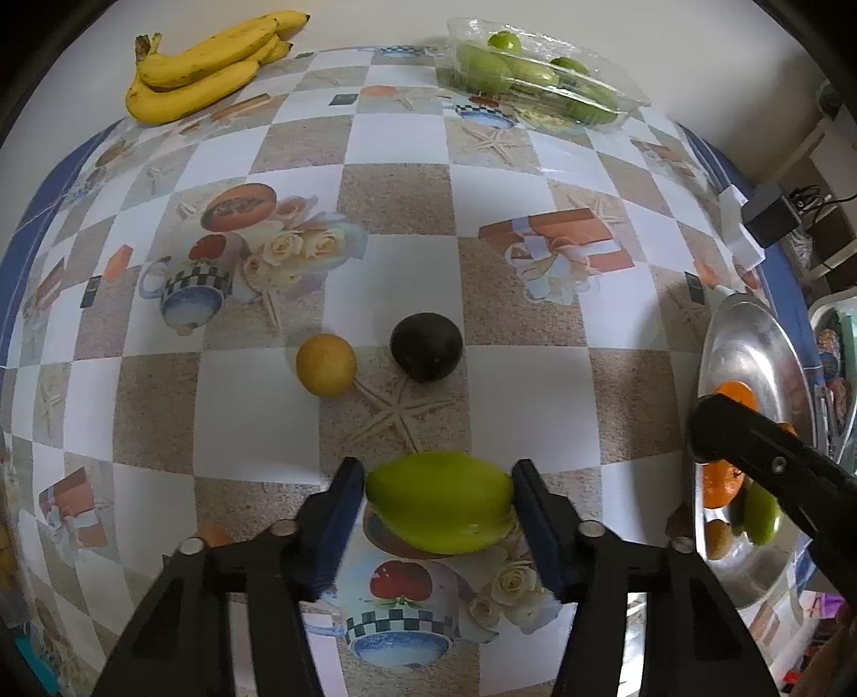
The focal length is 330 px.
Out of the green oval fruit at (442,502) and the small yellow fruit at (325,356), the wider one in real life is the green oval fruit.
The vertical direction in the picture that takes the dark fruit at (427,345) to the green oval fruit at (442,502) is down.
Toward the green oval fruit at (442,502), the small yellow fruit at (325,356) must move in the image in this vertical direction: down.
